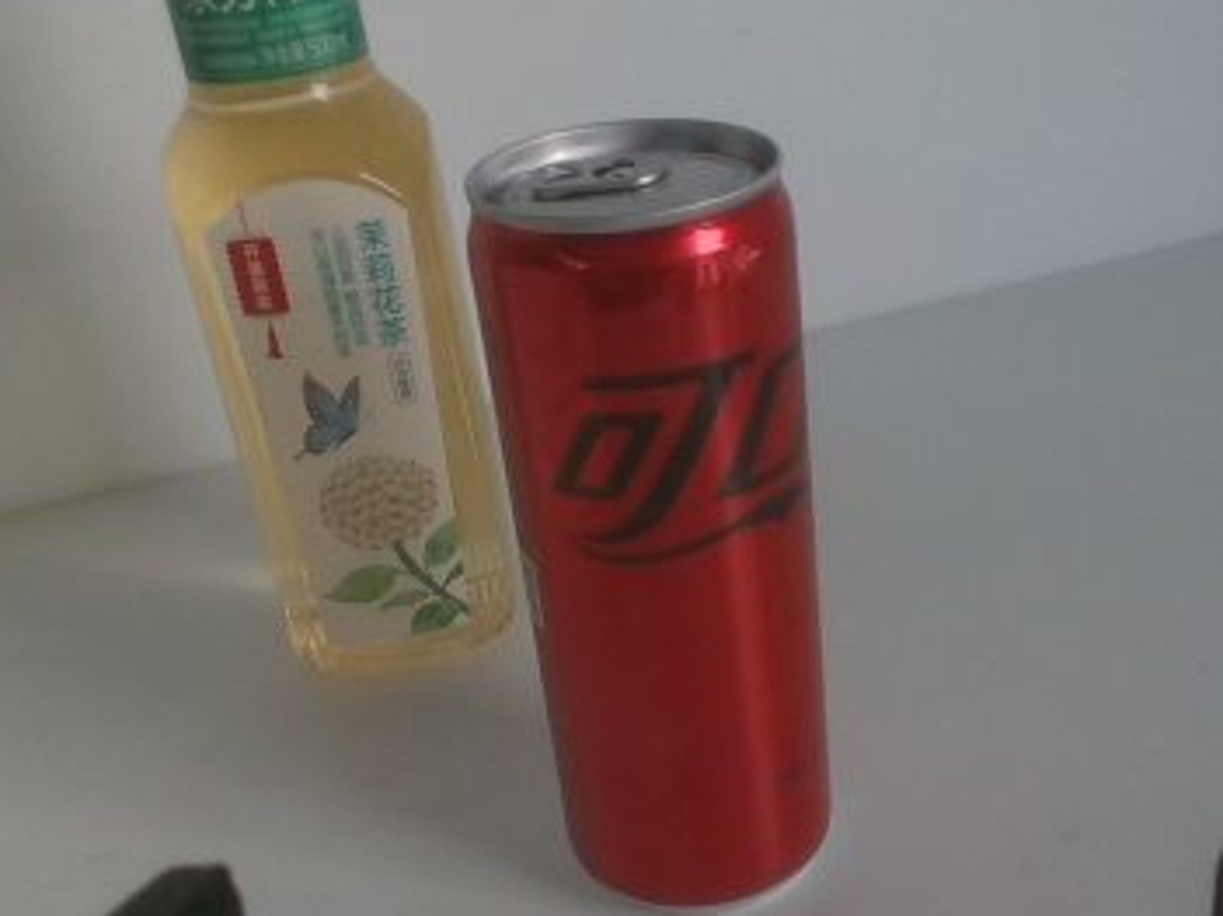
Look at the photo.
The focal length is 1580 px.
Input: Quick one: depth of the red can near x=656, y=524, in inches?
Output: 10.6
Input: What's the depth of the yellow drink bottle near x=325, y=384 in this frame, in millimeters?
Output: 364
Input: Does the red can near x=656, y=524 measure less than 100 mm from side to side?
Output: Yes.
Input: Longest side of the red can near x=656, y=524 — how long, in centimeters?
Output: 15.3
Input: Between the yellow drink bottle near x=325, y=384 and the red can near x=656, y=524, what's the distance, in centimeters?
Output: 12.9
